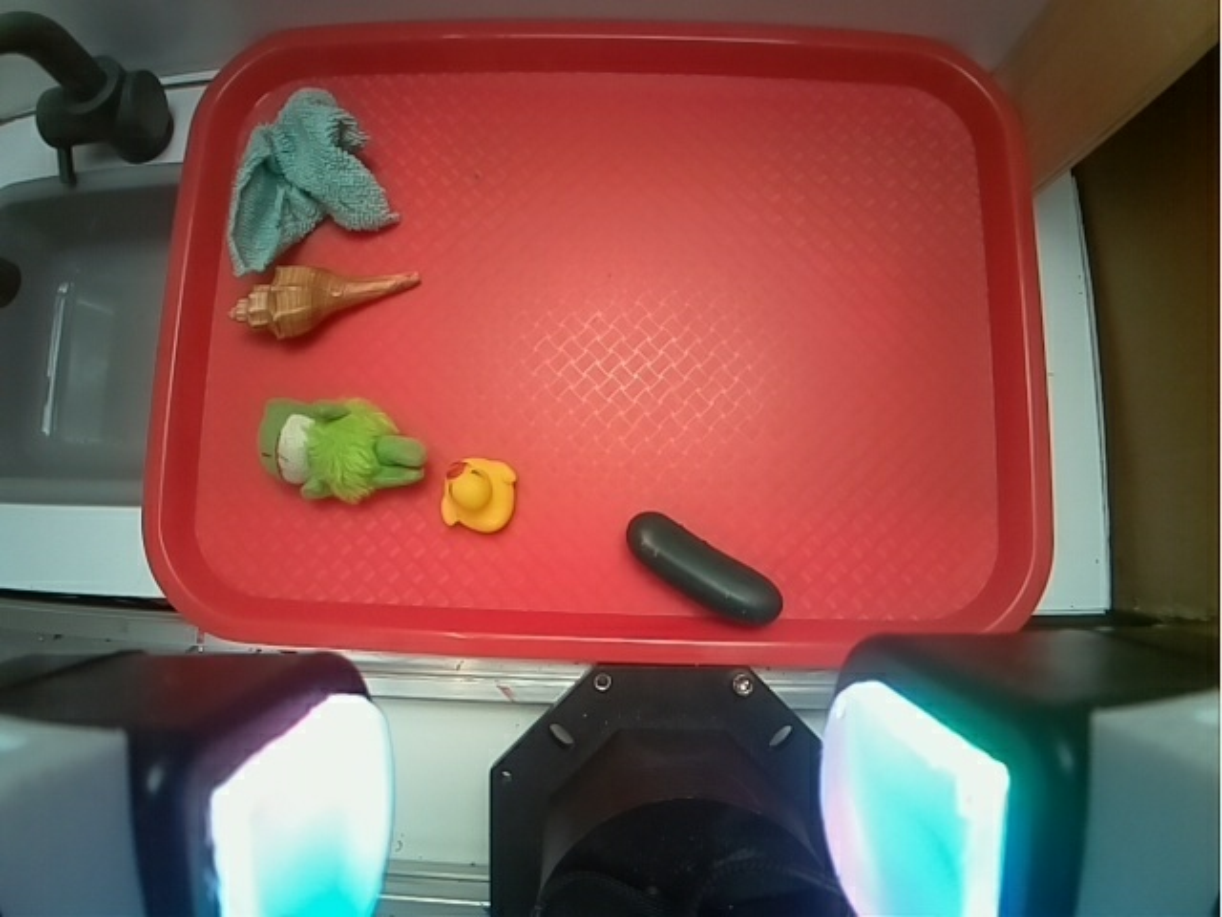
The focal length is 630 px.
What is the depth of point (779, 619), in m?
0.275
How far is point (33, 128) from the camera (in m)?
0.317
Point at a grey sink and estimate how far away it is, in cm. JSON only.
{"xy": [79, 363], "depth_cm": 30.2}
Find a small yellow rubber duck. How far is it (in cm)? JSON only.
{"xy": [476, 497], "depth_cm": 26.7}
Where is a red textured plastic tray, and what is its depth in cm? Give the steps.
Pixel: (802, 247)
Edge pixels: (162, 334), (1043, 351)
Apparent span = √((1043 - 162)² + (351 - 334)²) = 881 px
True span ≈ 40.6 cm
Depth = focal length · true span / apparent span = 630 · 40.6 / 881 = 29.0 cm
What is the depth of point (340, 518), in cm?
28.7
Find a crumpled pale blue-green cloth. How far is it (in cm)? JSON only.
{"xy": [294, 174], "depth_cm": 28.6}
